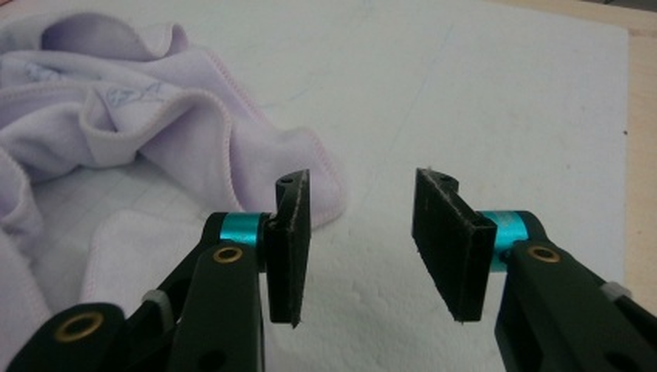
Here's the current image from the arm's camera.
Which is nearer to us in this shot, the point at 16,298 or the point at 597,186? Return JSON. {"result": "point at 16,298"}
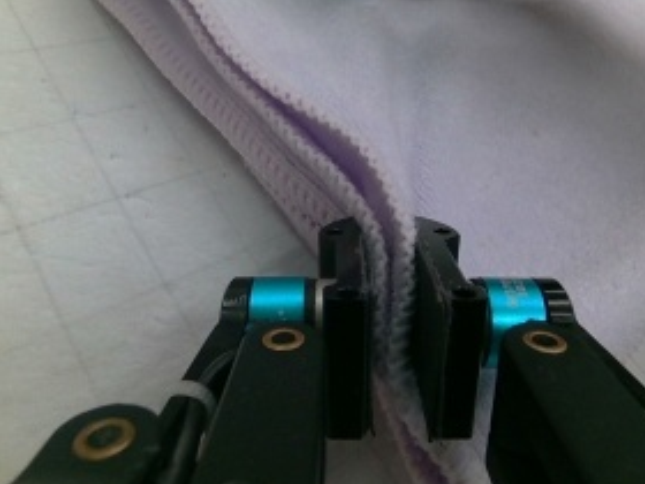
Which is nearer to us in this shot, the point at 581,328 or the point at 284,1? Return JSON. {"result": "point at 581,328"}
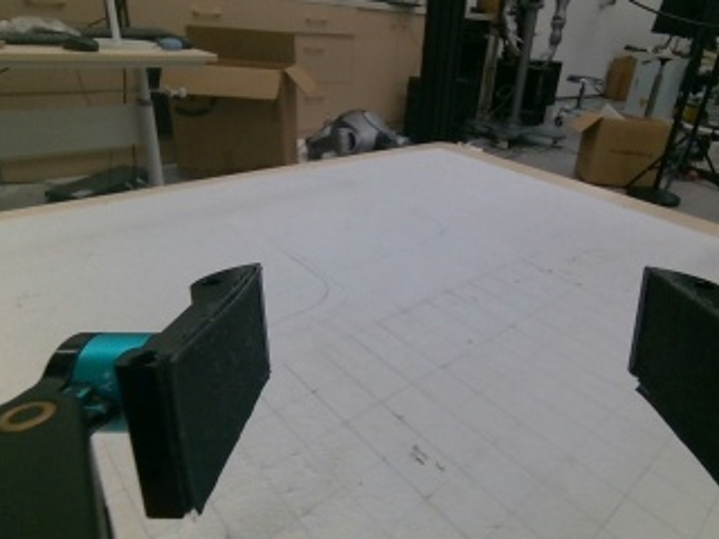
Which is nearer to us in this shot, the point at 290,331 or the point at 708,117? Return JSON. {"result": "point at 290,331"}
